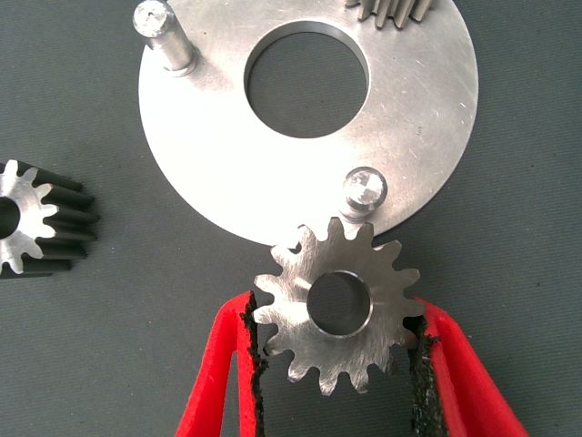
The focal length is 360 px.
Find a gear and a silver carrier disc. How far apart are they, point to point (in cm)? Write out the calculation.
Gear: at (336, 354), depth ≈ 8.2 cm
Silver carrier disc: at (257, 181), depth ≈ 13.7 cm
Offset in the image plane ≈ 5.2 cm
Depth offset = 13.7 − 8.2 = 5.5 cm
Straight-line distance = √(offset in the image plane² + depth offset²) = √(5.2² + 5.5²) = 7.6 cm
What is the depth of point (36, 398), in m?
0.136
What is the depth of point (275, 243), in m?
0.134
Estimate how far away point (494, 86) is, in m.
0.146
